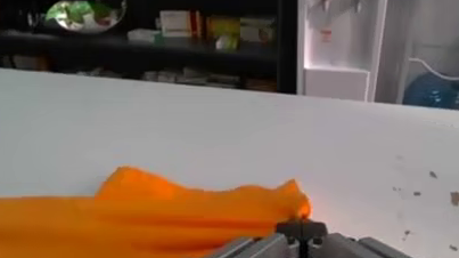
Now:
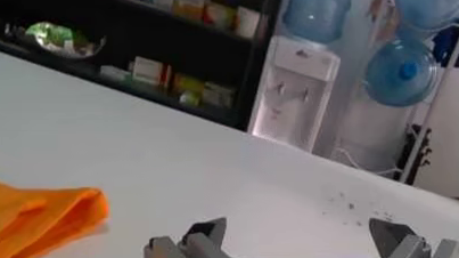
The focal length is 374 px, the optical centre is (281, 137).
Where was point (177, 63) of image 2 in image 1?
[204, 7]
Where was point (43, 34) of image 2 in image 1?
[63, 15]
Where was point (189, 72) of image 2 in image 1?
[220, 12]
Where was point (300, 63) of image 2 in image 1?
out of view
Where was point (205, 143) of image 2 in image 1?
[198, 130]
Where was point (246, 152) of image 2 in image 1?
[263, 129]
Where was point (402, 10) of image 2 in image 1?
out of view
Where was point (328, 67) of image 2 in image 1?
out of view
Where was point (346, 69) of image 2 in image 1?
out of view
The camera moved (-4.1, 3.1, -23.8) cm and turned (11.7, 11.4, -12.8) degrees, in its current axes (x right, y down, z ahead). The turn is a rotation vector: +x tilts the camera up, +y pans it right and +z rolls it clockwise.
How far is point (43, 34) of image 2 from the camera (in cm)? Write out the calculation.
In image 1: (63, 15)
Lens distortion: small
Without the rotation = (63, 15) rotated by (-11.7, -11.4, 12.8) degrees = (-4, 28)
Disparity in x = -4 - 43 = -47 px
Pixels from centre = -4 - 281 = -285 px
Depth = (focal length * move right - pixels from centre * move ahead) / disparity = (374 * (-4.1) - (-285) * (-23.8)) / (-47) = (-1533.4 - 6783) / (-47) = -8316.4 / (-47) = 176.9 cm
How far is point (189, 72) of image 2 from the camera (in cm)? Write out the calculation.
In image 1: (220, 12)
Lens distortion: small
Without the rotation = (220, 12) rotated by (-11.7, -11.4, 12.8) degrees = (167, 70)
Disparity in x = 167 - 189 = -22 px
Pixels from centre = 167 - 281 = -114 px
Depth = (focal length * move right - pixels from centre * move ahead) / disparity = (374 * (-4.1) - (-114) * (-23.8)) / (-22) = (-1533.4 - 2713.2) / (-22) = -4246.6 / (-22) = 193.0 cm
